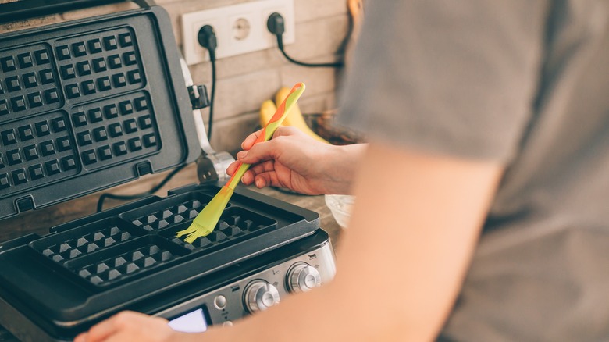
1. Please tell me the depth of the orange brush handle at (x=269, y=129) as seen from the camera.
Around 45.9 in.
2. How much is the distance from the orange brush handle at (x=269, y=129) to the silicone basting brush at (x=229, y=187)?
Around 3.2 in.
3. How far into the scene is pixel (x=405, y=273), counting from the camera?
Around 29.8 in.
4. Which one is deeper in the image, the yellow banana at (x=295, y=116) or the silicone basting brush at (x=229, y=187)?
The yellow banana.
